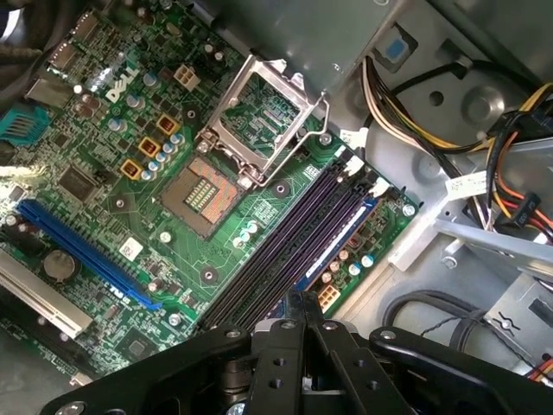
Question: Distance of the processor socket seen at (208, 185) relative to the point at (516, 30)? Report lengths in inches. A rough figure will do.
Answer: Around 8 in.

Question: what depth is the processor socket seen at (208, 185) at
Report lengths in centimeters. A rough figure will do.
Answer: It's about 22 cm away.

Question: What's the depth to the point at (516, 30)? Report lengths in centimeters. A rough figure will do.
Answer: 19 cm, roughly.

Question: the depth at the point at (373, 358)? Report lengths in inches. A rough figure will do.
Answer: Close to 4 in.

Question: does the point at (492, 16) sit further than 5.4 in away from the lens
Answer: yes

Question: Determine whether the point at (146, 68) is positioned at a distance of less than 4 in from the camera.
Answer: no

